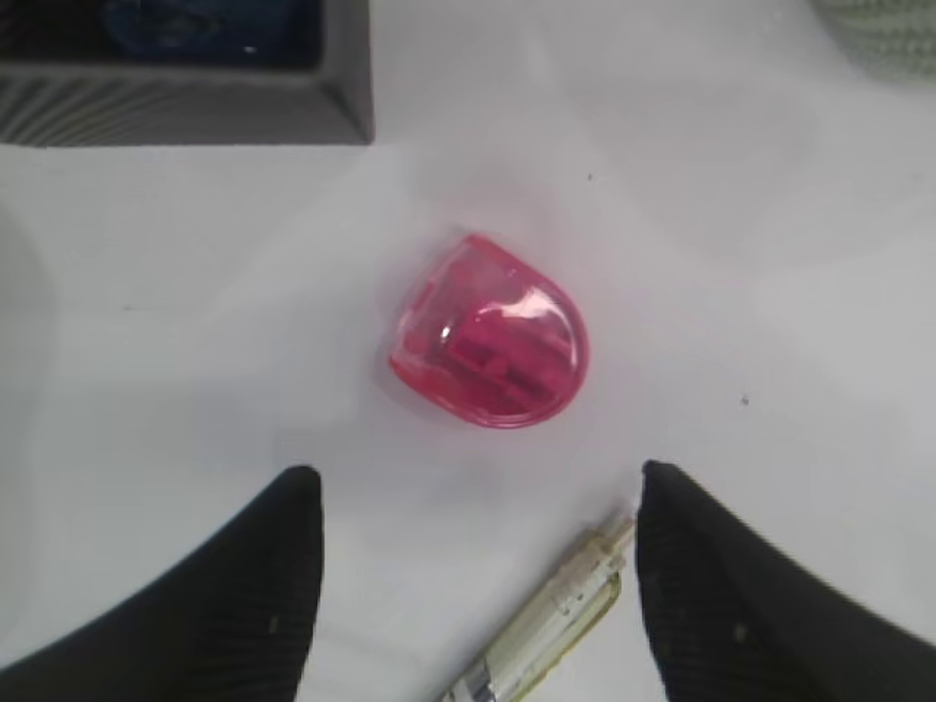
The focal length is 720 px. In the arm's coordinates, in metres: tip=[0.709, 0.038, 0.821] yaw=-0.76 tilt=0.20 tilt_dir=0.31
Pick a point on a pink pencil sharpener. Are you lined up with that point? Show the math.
Pink pencil sharpener: pixel (490, 334)
Spot straight below the gripper: (457, 416)
Error right in the image ≈ 0.006 m
Error up in the image ≈ 0.024 m
Image right, in the arm's axes = (cos(yaw), sin(yaw)) = (cos(-0.76), sin(-0.76)) = (0.725, -0.689)
Image up, in the arm's axes = (-sin(yaw), cos(yaw)) = (0.689, 0.725)
Move = error right × image right + error up × image up = 0.006 × (0.725, -0.689) + 0.024 × (0.689, 0.725) = (0.021, 0.013) m
Target = tip + move = (0.709, 0.038) + (0.021, 0.013) = (0.730, 0.051) m
Distance to move = √(0.021² + 0.013²) = 0.025 m
Lined up (within 0.02 m)? 0.025 ≥ 0.02, so no
